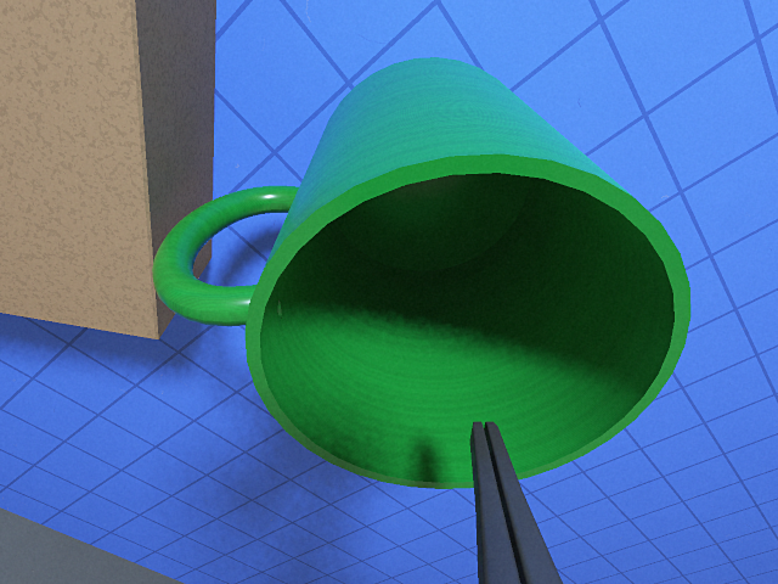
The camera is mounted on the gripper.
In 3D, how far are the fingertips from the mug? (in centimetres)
10.9 cm
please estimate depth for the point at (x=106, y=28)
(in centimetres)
10.3 cm
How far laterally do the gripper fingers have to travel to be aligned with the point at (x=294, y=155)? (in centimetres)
5.5 cm to the left
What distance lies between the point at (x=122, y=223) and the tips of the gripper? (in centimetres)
11.6 cm
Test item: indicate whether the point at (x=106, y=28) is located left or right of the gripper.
left
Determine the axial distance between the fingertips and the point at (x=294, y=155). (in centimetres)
12.2 cm
